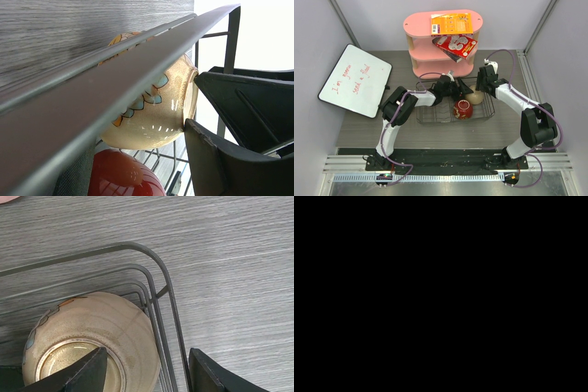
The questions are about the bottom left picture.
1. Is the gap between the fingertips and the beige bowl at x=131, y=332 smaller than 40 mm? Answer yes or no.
yes
